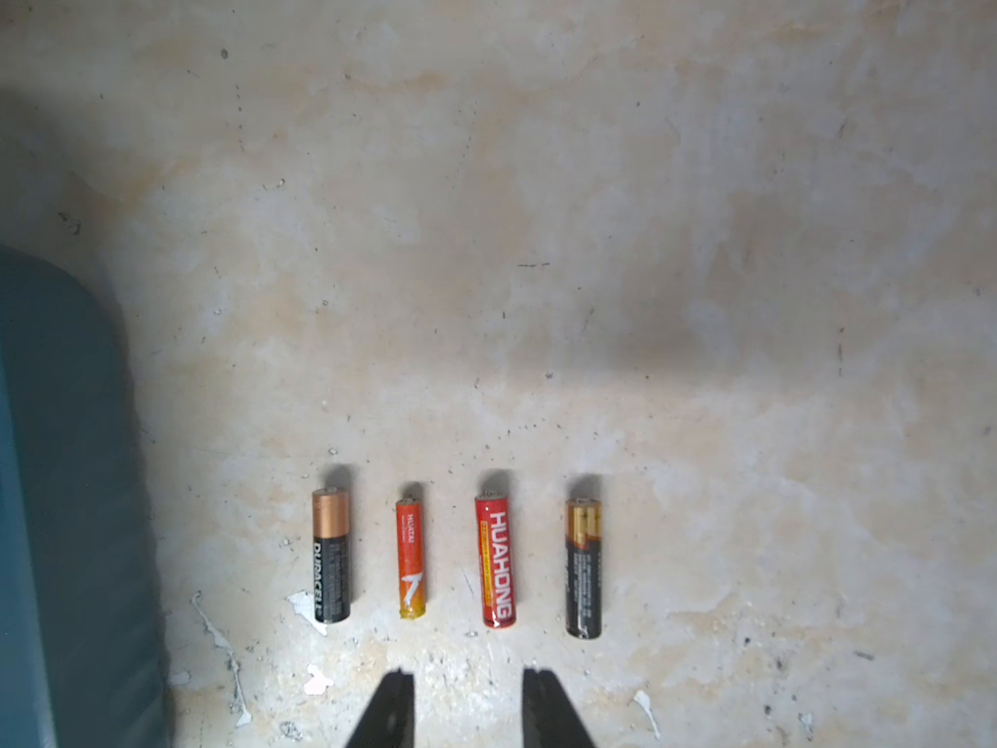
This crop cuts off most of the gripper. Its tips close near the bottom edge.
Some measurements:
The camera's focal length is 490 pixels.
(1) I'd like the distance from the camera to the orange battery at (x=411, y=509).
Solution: Approximately 0.190 m.
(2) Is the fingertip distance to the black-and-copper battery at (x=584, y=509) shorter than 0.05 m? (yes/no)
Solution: No.
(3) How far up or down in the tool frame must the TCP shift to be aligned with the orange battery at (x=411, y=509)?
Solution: 0.024 m down.
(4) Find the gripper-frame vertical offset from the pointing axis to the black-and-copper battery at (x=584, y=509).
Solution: 0.021 m down.
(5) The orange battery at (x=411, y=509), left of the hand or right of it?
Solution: Left.
